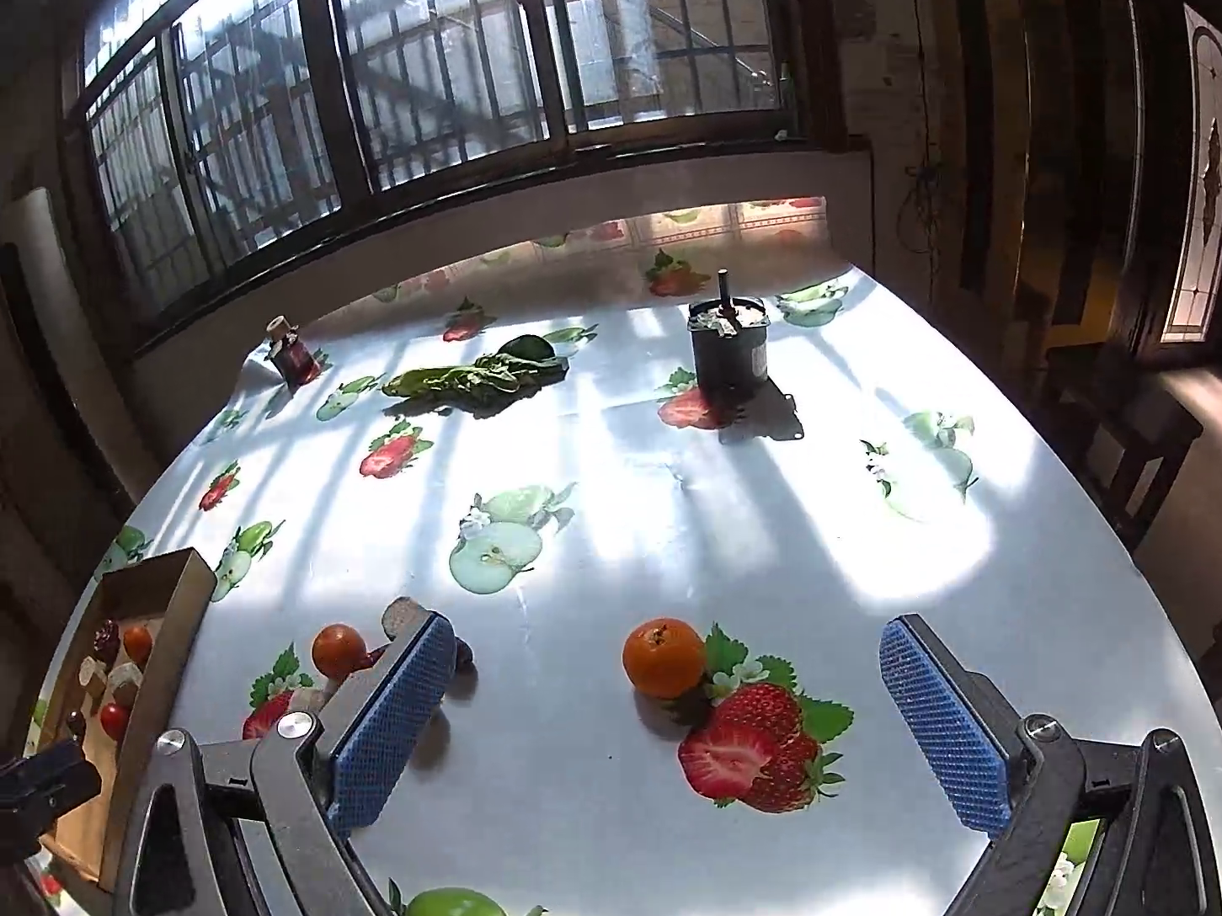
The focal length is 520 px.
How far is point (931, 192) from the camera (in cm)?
107.2
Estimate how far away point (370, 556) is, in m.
0.298
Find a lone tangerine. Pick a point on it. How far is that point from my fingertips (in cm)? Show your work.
Where the fingertips would meet: at (669, 607), depth ~ 12.9 cm
Lone tangerine: at (664, 657), depth ~ 19.5 cm
Forward = object depth - fingertip depth = 19.5 - 12.9 = 6.6 cm
Right of the fingertips ~ -0.2 cm
Down from the fingertips ~ 4.0 cm
Total distance = sqrt(forward**2 + right**2 + down**2) = sqrt(6.6**2 + (-0.2)**2 + 4.0**2) = 7.7 cm
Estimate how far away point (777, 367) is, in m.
0.402
